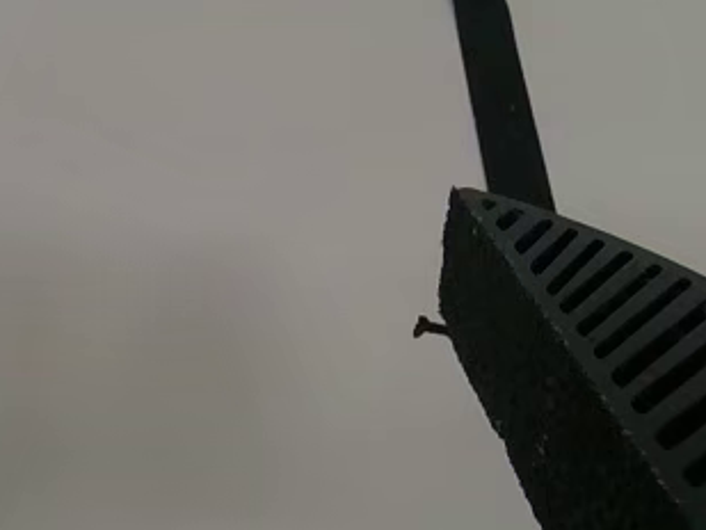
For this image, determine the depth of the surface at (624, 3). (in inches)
17 inches.
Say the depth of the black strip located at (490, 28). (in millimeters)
411 millimeters.
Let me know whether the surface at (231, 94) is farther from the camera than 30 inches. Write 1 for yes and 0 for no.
0
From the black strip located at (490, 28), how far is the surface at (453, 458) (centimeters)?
21 centimeters.
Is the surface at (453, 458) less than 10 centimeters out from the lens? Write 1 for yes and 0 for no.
0
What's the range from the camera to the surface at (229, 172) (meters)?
0.34 meters.
